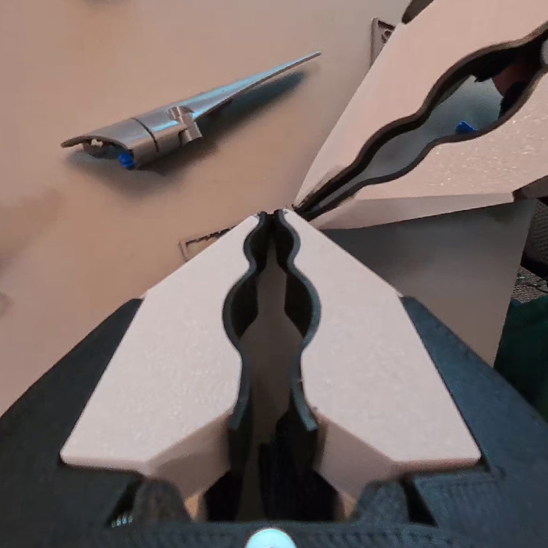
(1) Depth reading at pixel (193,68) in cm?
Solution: 16.5cm
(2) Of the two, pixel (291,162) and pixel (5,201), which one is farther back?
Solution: pixel (291,162)
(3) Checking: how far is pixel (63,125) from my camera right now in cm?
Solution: 14.3cm
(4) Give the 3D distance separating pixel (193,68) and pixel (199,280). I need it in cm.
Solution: 10.5cm
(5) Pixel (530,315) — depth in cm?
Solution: 20.1cm
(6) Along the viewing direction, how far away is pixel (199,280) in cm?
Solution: 10.1cm
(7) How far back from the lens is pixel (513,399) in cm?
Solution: 7.3cm
